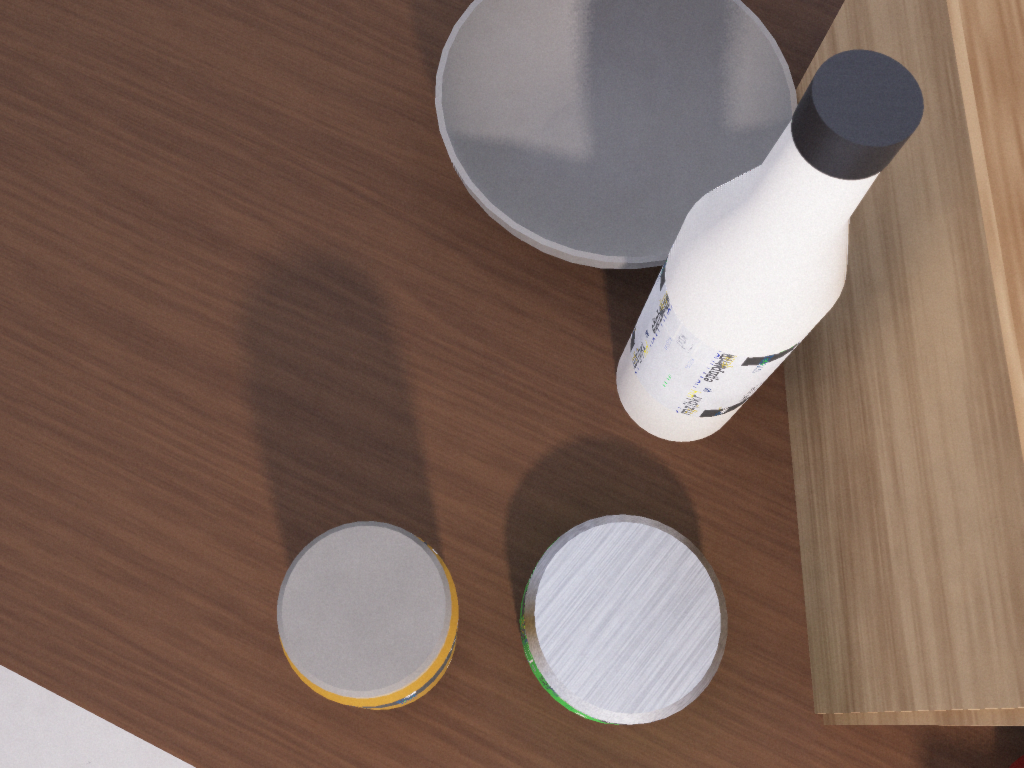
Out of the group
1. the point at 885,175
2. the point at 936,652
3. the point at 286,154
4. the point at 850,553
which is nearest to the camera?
the point at 936,652

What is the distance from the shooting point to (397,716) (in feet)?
1.393

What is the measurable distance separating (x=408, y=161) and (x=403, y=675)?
278mm

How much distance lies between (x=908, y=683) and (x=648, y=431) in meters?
0.166

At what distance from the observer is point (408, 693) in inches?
13.72

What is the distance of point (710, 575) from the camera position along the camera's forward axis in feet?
1.370

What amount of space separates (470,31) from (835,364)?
236mm

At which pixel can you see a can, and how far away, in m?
(623, 620), 0.409 m

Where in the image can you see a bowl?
(607, 117)

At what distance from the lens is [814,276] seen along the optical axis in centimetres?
32.2

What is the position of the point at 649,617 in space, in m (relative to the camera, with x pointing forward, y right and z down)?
(0.410, 0.056, 0.096)

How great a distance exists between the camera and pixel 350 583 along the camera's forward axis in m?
0.340

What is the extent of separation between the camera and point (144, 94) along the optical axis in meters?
0.515

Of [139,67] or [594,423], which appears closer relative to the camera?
[594,423]

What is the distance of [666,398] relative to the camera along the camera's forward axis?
0.426 meters

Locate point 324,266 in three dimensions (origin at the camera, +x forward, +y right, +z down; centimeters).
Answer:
(49.0, -9.2, -5.8)

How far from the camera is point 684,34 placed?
0.516 meters

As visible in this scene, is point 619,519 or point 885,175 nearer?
point 885,175

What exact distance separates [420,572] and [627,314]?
7.83 inches
